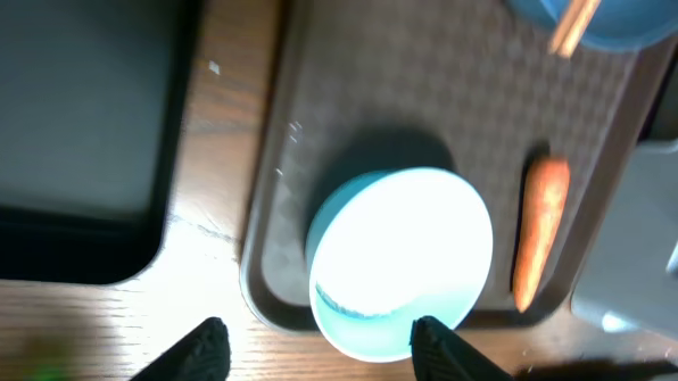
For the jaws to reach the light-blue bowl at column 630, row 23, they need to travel 19.9 centimetres right, 7.4 centimetres up and 18.9 centimetres forward.
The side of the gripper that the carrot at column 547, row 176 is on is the right.
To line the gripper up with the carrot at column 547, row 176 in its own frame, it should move 16.7 centimetres right and 2.6 centimetres down.
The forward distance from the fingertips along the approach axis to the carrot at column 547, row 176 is 17.7 centimetres.
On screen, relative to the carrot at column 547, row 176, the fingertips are lower.
